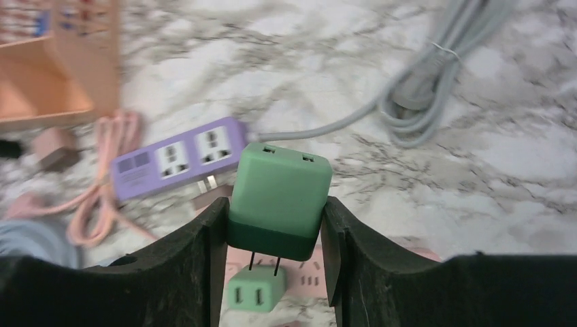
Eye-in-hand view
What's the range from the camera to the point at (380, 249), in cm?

Approx. 8.0 cm.

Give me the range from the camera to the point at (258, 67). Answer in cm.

Approx. 33.0 cm.

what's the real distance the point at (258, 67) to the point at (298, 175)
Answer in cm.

Approx. 24.1 cm.

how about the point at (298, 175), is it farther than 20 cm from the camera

Nope.

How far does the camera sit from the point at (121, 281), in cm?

Approx. 4.7 cm.

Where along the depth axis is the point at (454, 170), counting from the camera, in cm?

Approx. 27.7 cm.

